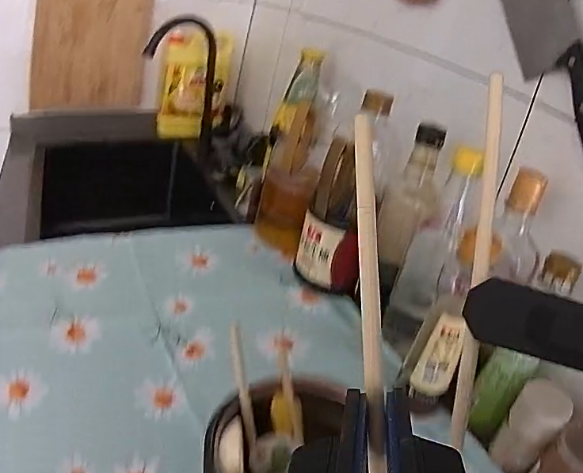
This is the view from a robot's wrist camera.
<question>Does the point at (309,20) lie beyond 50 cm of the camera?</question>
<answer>Yes</answer>
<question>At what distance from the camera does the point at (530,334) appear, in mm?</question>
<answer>Roughly 123 mm from the viewpoint.</answer>
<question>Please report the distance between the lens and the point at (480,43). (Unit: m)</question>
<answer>It's 0.492 m away.</answer>
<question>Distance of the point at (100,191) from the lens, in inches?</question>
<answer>Maybe 40.6 in.</answer>
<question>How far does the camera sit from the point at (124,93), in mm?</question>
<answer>It's 1024 mm away.</answer>
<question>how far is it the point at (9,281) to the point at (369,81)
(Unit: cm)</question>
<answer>~55.8 cm</answer>
